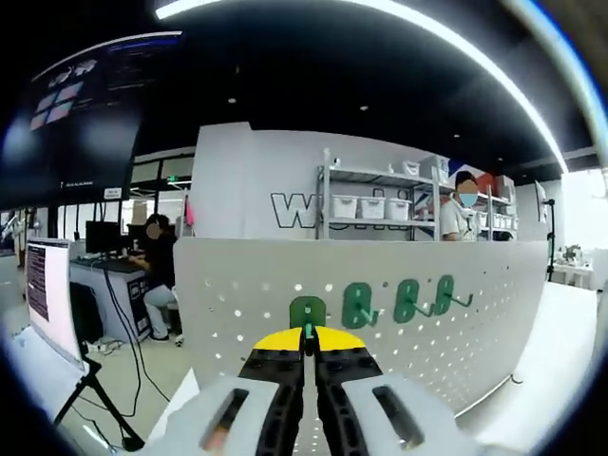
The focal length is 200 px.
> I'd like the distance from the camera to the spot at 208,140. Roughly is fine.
Approx. 8 feet
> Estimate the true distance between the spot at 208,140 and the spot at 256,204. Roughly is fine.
Approx. 4 feet
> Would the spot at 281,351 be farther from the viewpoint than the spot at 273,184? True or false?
False
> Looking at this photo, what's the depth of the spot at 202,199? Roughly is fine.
Approx. 8 feet
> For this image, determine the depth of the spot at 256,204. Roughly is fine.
Approx. 9 feet
